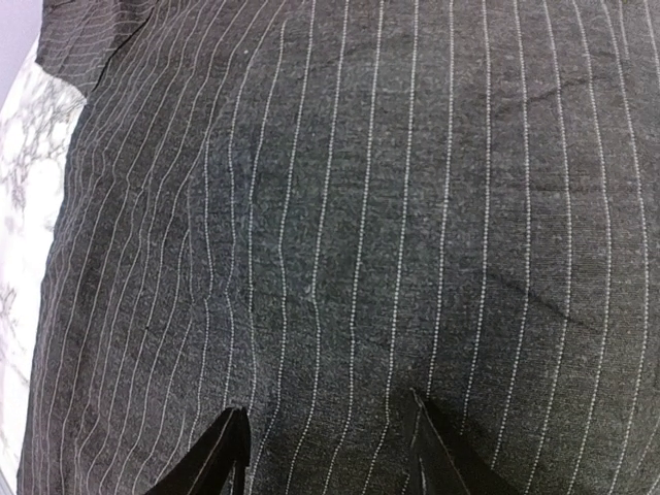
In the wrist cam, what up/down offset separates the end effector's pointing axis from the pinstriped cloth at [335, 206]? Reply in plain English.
Target offset 53 mm up.

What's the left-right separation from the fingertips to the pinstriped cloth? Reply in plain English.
Close to 3 mm right.

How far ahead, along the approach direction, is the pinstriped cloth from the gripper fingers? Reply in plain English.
Roughly 35 mm ahead of the tips.

